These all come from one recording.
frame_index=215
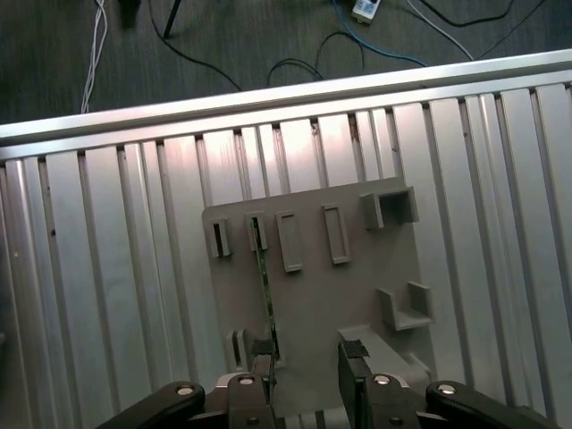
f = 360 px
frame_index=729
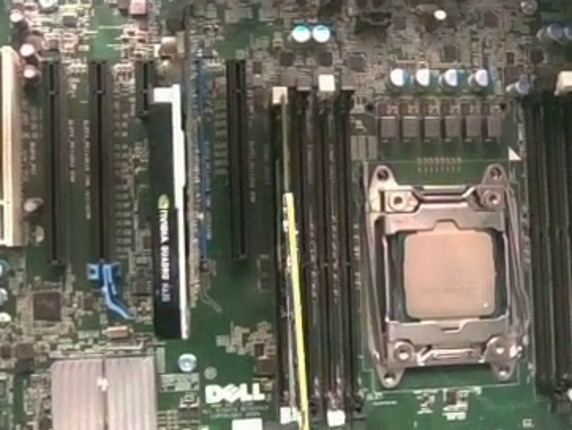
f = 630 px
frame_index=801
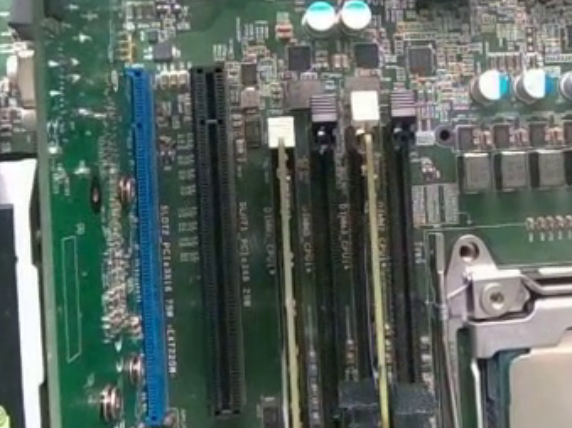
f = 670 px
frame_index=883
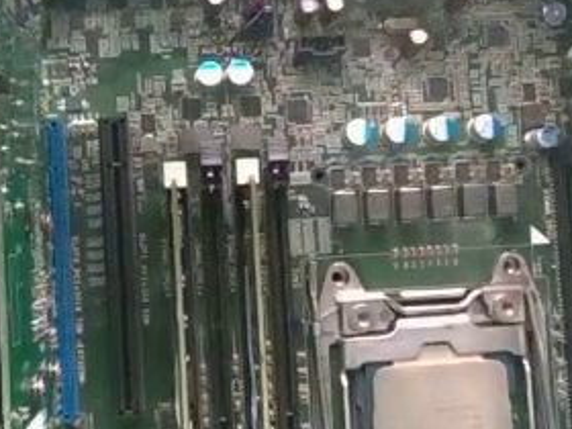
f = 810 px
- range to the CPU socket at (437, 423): 254 mm
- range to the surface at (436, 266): 262 mm
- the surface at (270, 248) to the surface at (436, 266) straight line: 54 mm
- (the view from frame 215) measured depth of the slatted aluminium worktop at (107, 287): 352 mm
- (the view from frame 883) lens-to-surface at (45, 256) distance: 224 mm
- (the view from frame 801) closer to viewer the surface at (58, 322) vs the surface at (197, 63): the surface at (58, 322)
